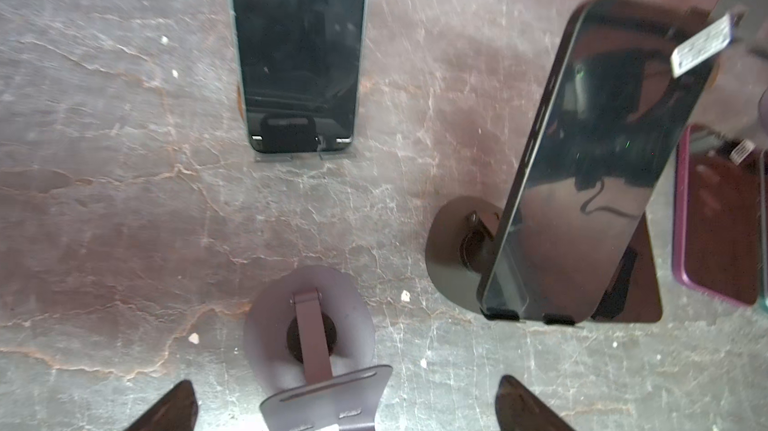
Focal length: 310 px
My fingers vs the dark round-based stand @ 450,242: how far apart, left to right in centimeters? Number only. Use signs: + is right. 8.2
How far is it, along the gripper's heading, from the fingertips to the dark round-based stand @ 450,242 in centimeters? Number only. 14.1
In the end effector frame, what up/down move lines me up with the empty purple stand @ 314,403 in centimeters? Number only. Use signs: + is up. -4.2
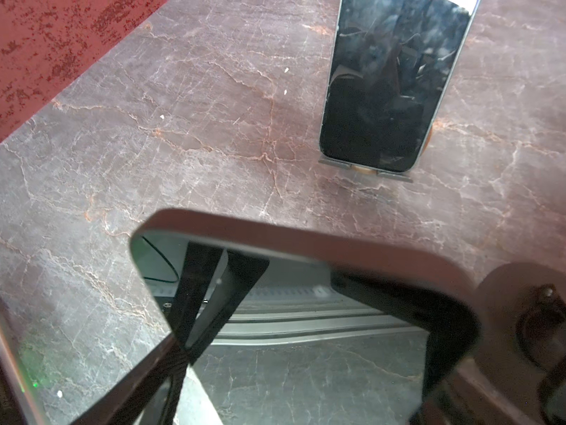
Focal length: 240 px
My fingers vs the phone: how far apart, left to right in centimeters? Number only. Count right as positive. 6.7
How far is it, along the gripper's heading, from the fingertips to the phone in centimeters? Number only. 10.4
In the end effector frame, what up/down move lines me up with the phone in centimeters? Number only. Positive means up. 7.9
